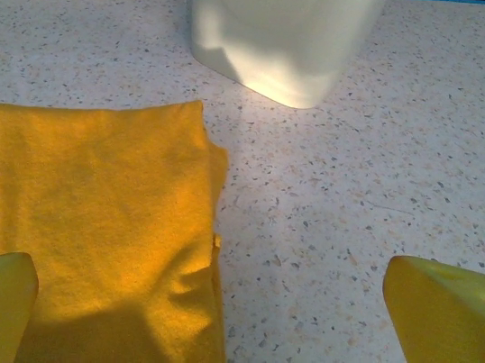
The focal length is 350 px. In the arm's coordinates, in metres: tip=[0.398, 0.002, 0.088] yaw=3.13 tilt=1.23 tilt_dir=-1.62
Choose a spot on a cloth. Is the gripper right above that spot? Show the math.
Cloth: at (106, 194)
Going straight down, the gripper lands at: (193, 335)
Error right in the image ≈ -0.043 m
Error up in the image ≈ 0.057 m
Image right, in the arm's axes = (cos(yaw), sin(yaw)) = (cos(3.13), sin(3.13)) = (-1.000, 0.012)
Image up, in the arm's axes = (-sin(yaw), cos(yaw)) = (-0.012, -1.000)
Move = error right · image right + error up · image up = -0.043 · (-1.000, 0.012) + 0.057 · (-0.012, -1.000) = (0.042, -0.058) m
New position = tip + move = (0.398, 0.002) + (0.042, -0.058) = (0.440, -0.056) m
Length of the move = √(0.042² + (-0.058)²) = 0.072 m
Lined up (within 0.02 m)? 0.072 ≥ 0.02, so no
